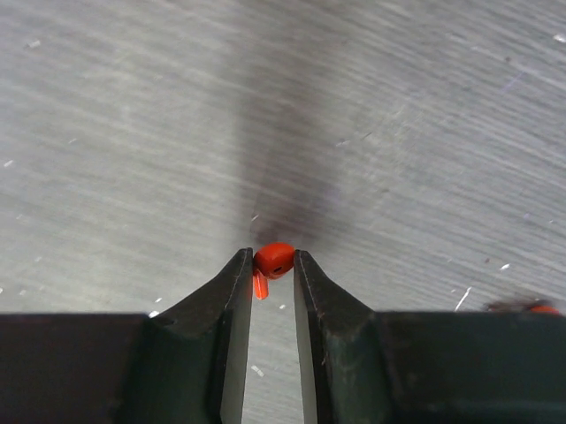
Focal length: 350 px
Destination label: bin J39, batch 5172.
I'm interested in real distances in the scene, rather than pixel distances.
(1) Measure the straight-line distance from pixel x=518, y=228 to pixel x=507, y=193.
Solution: ~1.8 cm
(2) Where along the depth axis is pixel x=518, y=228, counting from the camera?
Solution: ~14.3 cm
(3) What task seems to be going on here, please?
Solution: The gripper seems to be picking up or placing a small orange-red object on a grey surface.
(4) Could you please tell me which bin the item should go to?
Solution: The item should go to bin J39.
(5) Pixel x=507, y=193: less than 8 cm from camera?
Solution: no
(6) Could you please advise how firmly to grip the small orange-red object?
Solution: Gently, with light pressure
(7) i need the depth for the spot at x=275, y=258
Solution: ~14.1 cm
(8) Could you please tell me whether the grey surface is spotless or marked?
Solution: Marked with pale scuffs
